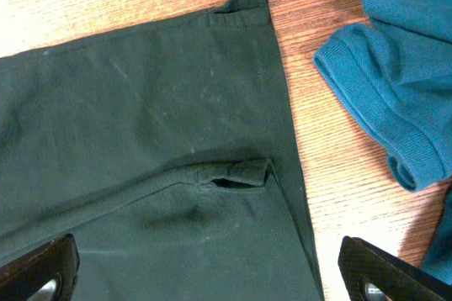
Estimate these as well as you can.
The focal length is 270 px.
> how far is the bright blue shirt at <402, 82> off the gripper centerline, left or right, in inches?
4.9 inches to the right
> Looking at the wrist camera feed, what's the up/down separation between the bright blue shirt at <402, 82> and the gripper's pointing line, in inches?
1.4 inches up
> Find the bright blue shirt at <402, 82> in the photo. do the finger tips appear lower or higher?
Lower
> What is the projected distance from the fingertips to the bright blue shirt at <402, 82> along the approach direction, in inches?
About 4.4 inches
